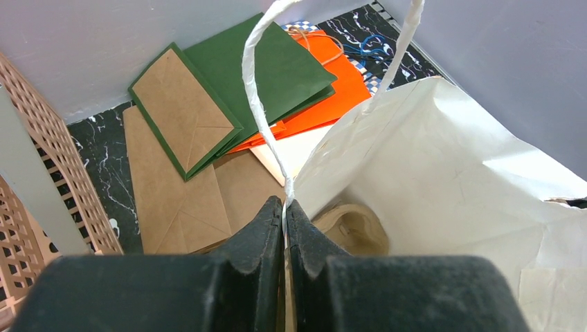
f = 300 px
Question: What's the depth of pixel (378, 176) in this frame? Roughly is fine.
Answer: 11 inches

Question: What's the depth of pixel (561, 140) in this frame? Roughly is fine.
Answer: 22 inches

Question: What's the depth of pixel (136, 96) in this frame? Roughly is fine.
Answer: 18 inches

Question: What's the depth of pixel (28, 19) in this frame? Roughly is fine.
Answer: 13 inches

Question: What's the depth of pixel (432, 184) in this frame? Roughly is fine.
Answer: 9 inches

Question: What's the depth of pixel (435, 246) in this frame? Roughly is fine.
Answer: 11 inches

Question: What is the distance between the camera and pixel (292, 21)? Roughly is fine.
Answer: 23 inches

Question: I'm wondering how far pixel (432, 184) is from pixel (435, 246). Roughly is fine.
Answer: 3 inches

